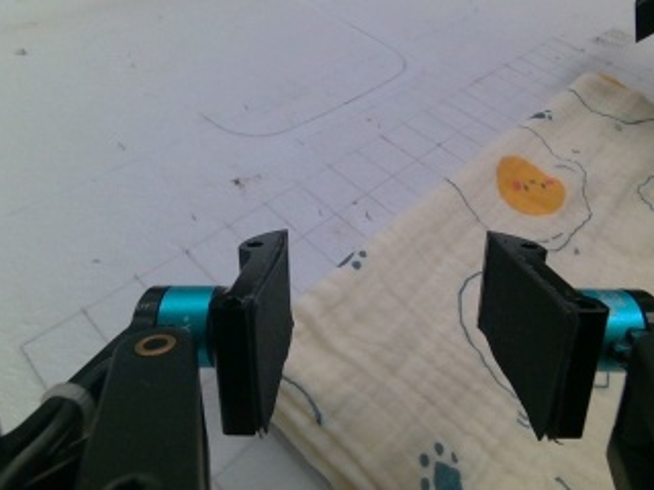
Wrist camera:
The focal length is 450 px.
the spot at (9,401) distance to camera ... 13.0 cm.
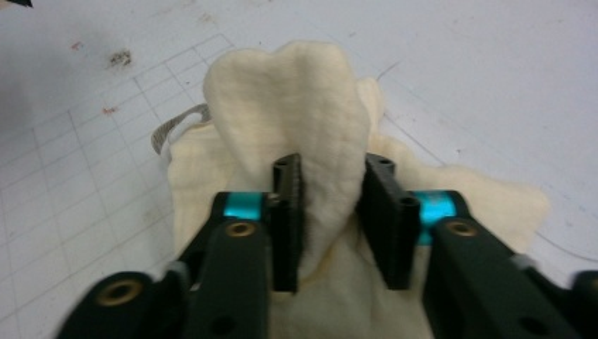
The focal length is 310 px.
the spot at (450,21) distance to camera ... 20.8 cm.
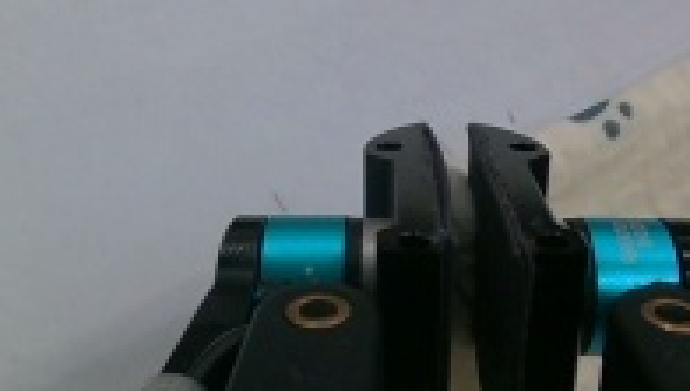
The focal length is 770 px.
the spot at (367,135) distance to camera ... 18.2 cm.
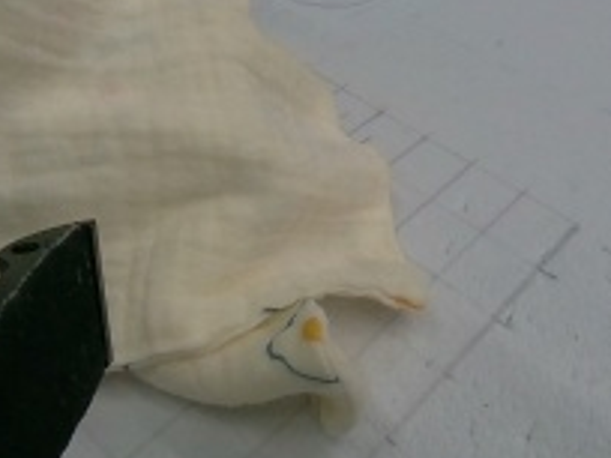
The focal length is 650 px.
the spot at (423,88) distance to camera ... 24.4 cm.
